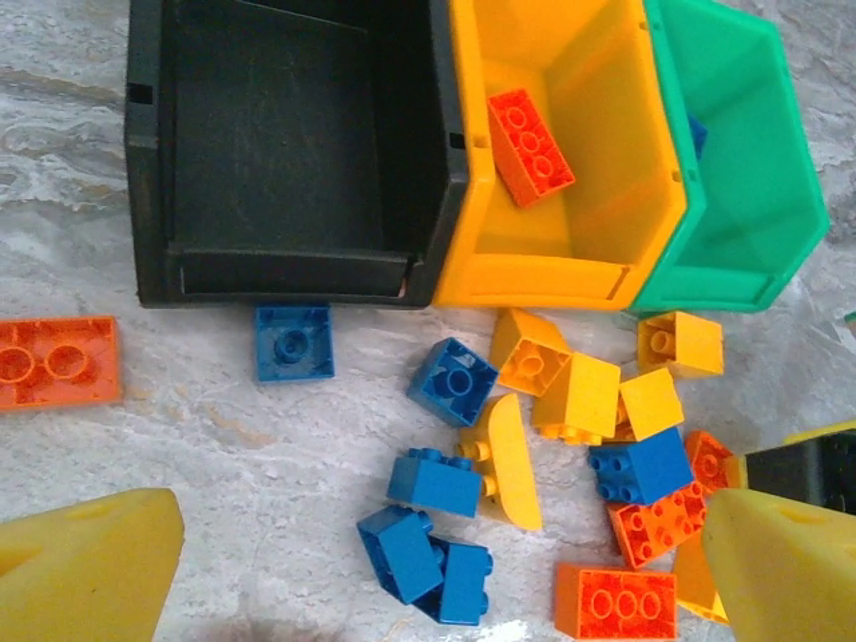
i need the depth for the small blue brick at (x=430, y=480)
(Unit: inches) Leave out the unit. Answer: 8.9
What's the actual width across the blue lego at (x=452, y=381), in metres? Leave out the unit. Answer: 0.035
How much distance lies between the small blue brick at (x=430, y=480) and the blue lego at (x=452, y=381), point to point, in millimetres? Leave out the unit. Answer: 53
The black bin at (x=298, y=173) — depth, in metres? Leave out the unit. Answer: 0.261
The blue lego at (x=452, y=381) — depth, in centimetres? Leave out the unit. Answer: 26.0
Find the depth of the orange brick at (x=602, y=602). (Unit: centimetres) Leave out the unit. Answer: 26.0
